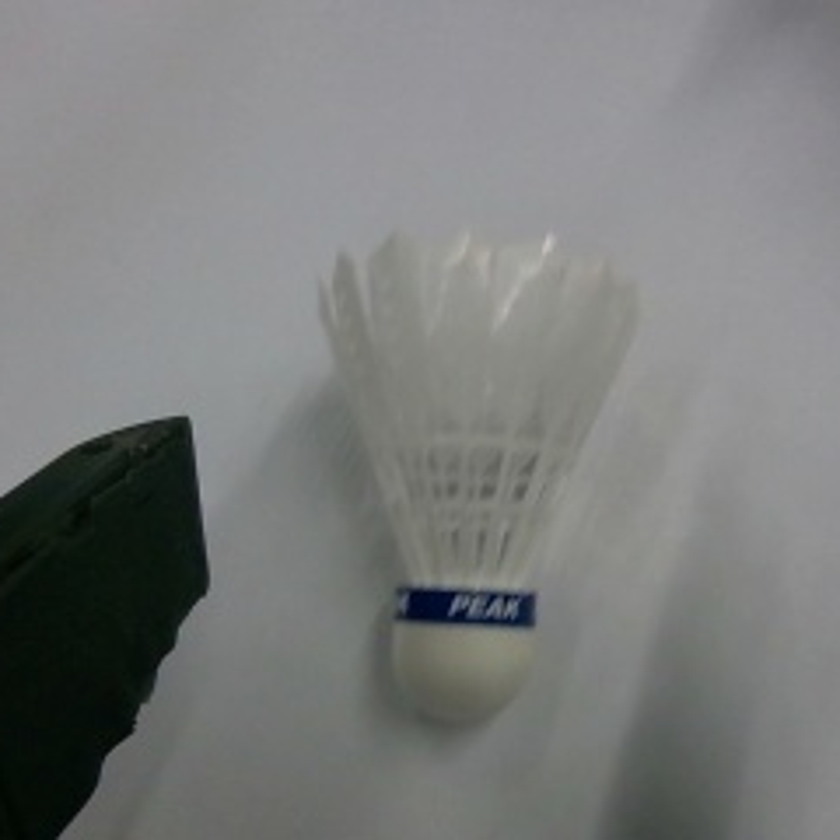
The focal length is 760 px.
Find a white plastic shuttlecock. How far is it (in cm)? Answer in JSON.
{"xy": [481, 330], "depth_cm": 12.7}
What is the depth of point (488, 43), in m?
0.241
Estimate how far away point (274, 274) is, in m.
0.197
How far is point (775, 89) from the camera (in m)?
0.223
